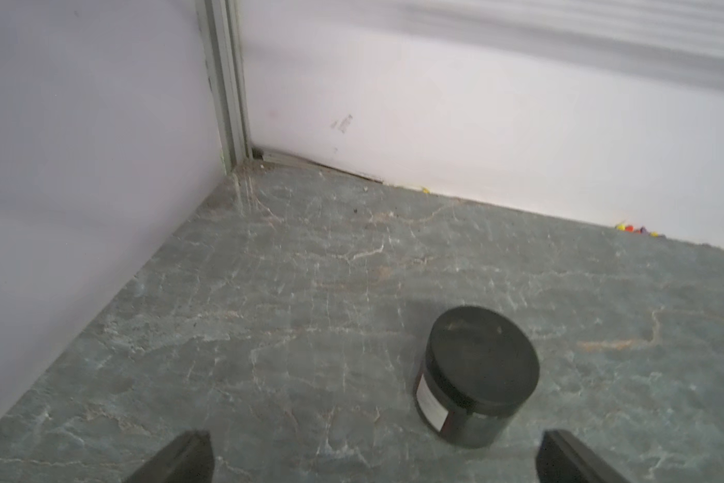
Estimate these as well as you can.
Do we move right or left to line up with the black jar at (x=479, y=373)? Right
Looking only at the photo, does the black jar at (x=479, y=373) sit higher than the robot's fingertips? Yes
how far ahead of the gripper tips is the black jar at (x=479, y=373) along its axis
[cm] 9.3 cm
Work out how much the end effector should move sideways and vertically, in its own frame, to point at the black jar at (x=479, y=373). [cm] 6.7 cm right and 6.7 cm down
